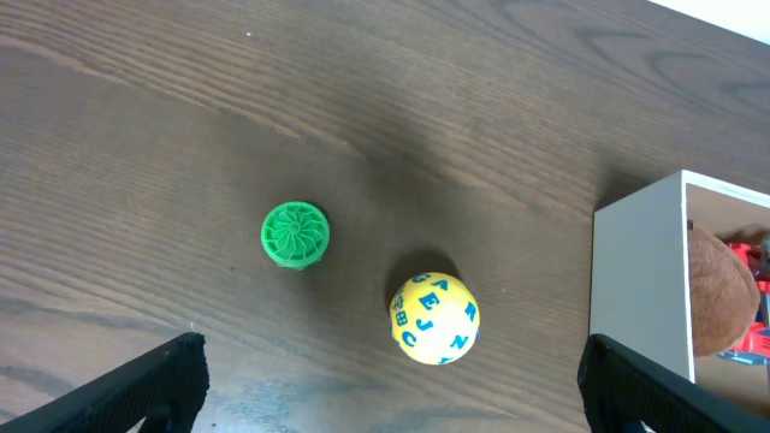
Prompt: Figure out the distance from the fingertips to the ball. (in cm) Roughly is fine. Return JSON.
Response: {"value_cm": 17}

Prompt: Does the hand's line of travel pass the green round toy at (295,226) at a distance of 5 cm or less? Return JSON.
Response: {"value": false}

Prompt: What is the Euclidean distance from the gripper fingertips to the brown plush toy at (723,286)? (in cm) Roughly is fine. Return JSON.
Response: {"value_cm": 31}

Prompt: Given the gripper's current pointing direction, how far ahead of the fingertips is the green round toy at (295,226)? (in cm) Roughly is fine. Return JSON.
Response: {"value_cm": 20}

